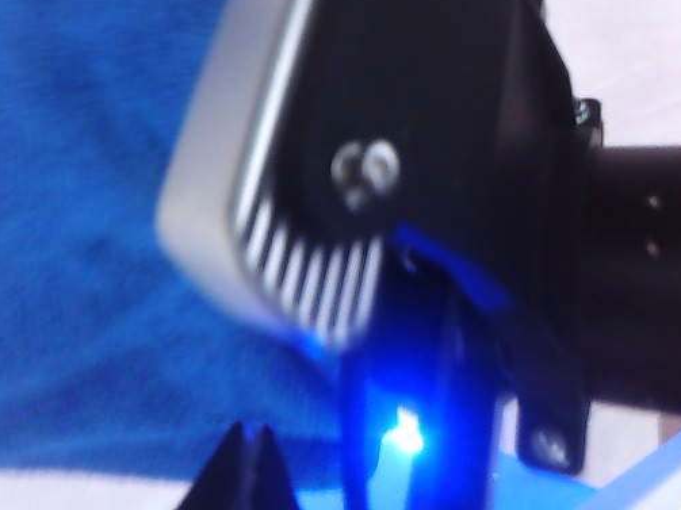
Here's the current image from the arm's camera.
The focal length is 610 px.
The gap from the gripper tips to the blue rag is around 96 millimetres.
